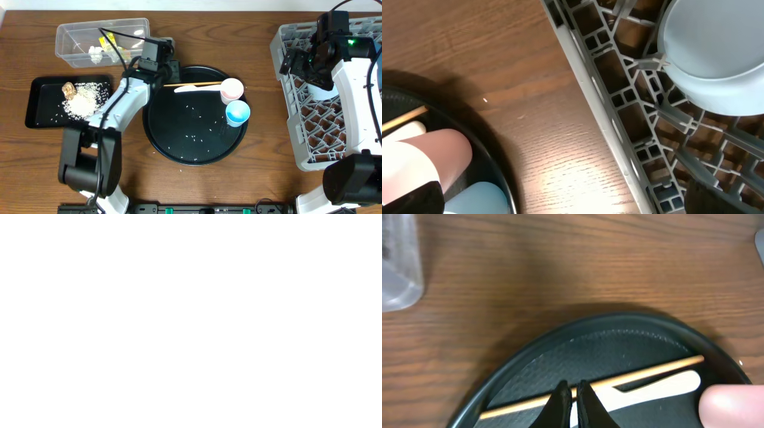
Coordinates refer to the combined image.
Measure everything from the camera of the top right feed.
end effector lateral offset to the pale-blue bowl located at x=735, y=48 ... 11.1 cm right
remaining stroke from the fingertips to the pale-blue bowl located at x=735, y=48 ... 8.6 cm
